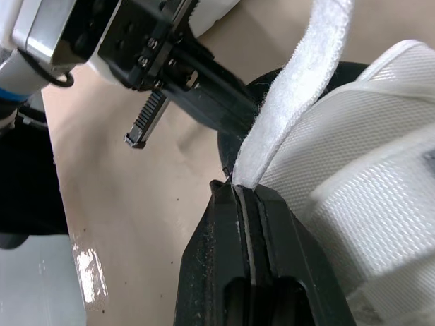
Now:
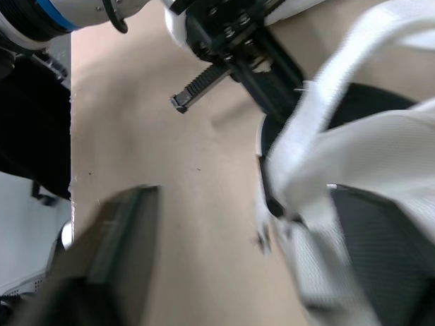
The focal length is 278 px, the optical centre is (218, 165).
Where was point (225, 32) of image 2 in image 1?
[139, 62]
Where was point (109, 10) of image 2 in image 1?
[41, 73]
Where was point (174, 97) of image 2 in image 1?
[127, 135]
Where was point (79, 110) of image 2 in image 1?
[63, 169]
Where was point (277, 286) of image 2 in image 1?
hidden
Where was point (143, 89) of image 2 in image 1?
[112, 131]
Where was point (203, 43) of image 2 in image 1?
[129, 79]
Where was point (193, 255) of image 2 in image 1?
hidden
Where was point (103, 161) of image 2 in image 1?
[93, 214]
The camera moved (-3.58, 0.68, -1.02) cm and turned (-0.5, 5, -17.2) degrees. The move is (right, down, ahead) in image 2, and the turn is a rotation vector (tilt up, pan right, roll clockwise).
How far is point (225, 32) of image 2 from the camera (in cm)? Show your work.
Same point in image 1: (139, 62)
Lens distortion: small
Corrected for the turn = (139, 62) rotated by (0.5, -5, 17.2) degrees = (148, 34)
Disparity in x = 148 − 225 = -77 px
Pixels from centre = 148 − 218 = -70 px
Depth = (focal length × move right − pixels from centre × move ahead) ÷ disparity = (278 × (-3.58) − (-70) × (-1.02)) ÷ (-77) = (-995.24 − 71.4) ÷ (-77) = -1066.64 ÷ (-77) = 13.9 cm
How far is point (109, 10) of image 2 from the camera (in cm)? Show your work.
Same point in image 1: (41, 73)
Lens distortion: small
Corrected for the turn = (41, 73) rotated by (0.5, -5, 17.2) degrees = (43, 10)
Disparity in x = 43 − 109 = -66 px
Pixels from centre = 43 − 218 = -175 px
Depth = (focal length × move right − pixels from centre × move ahead) ÷ disparity = (278 × (-3.58) − (-175) × (-1.02)) ÷ (-66) = (-995.24 − 178.5) ÷ (-66) = -1173.74 ÷ (-66) = 17.8 cm
